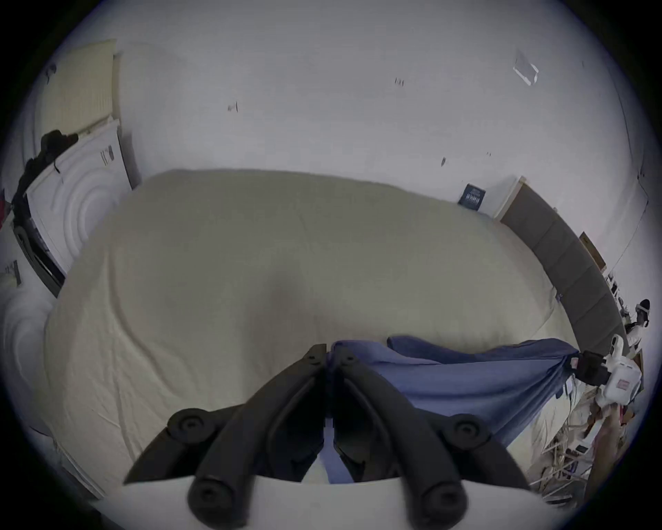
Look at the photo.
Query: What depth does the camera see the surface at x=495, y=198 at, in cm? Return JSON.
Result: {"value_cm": 90}
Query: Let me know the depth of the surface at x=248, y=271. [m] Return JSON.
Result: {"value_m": 0.38}
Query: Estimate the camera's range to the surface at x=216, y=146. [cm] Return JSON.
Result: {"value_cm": 66}
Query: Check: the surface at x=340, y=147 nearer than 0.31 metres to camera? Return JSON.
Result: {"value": false}
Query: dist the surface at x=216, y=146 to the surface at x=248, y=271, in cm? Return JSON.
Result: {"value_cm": 70}
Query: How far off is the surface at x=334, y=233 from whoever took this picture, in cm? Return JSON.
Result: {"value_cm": 51}
